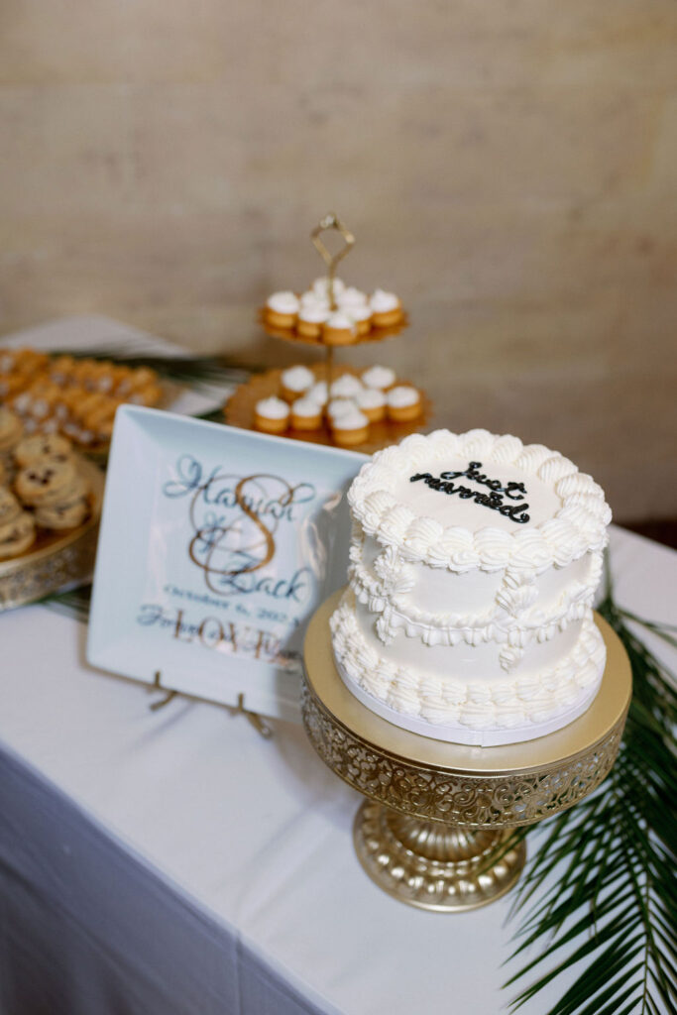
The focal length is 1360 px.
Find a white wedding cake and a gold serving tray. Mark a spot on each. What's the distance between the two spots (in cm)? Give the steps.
White wedding cake: at (471, 588), depth ≈ 90.4 cm
Gold serving tray: at (321, 434), depth ≈ 147.1 cm
Difference in the image plane ≈ 17.0 cm
Depth difference = 147.1 - 90.4 = 56.7 cm
Distance = √(difference in the image plane² + depth difference²) = √(17.0² + 56.7²) = 59.2 cm
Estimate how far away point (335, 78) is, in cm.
198.1
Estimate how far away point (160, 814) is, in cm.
104.1
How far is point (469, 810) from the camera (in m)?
0.906
